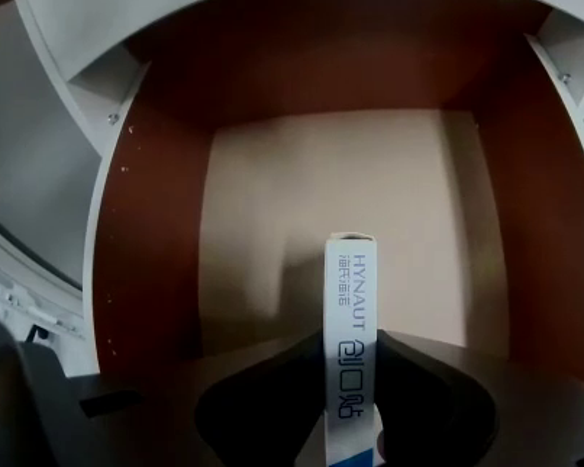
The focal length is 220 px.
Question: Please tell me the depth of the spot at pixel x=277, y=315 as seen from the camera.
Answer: 0.169 metres.

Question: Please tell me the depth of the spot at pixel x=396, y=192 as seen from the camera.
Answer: 0.148 metres.

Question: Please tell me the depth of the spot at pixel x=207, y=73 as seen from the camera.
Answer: 0.141 metres.

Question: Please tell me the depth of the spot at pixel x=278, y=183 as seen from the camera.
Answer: 0.179 metres.

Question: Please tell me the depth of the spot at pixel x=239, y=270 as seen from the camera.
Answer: 0.182 metres.

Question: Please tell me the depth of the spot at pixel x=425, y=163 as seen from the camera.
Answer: 0.143 metres.

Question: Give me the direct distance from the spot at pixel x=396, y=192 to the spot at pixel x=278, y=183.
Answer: 0.093 metres.

